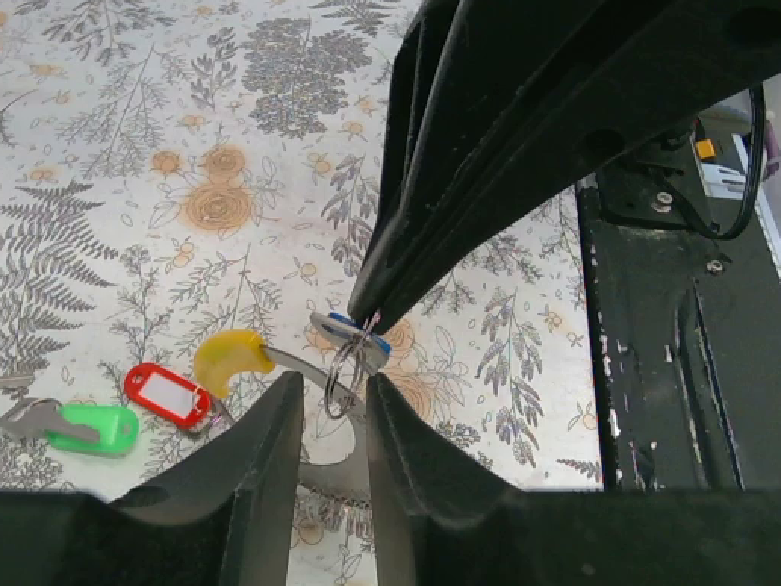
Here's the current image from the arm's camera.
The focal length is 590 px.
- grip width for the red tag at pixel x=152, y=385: 2.1 centimetres
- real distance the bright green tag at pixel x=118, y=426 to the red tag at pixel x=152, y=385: 2.8 centimetres
